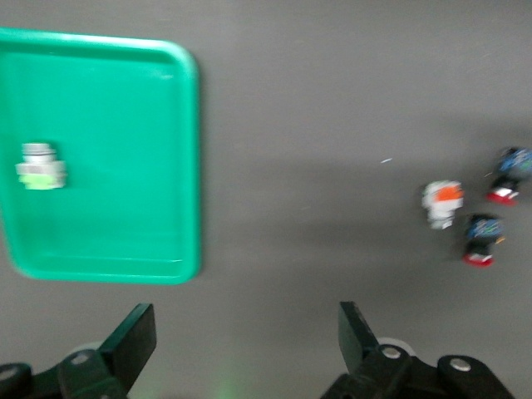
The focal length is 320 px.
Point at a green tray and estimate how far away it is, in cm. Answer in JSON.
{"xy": [115, 242], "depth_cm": 48.5}
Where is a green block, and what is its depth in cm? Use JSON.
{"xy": [40, 165], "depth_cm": 41.6}
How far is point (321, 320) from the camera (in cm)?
54.3
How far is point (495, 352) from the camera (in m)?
0.577
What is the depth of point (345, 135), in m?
0.440
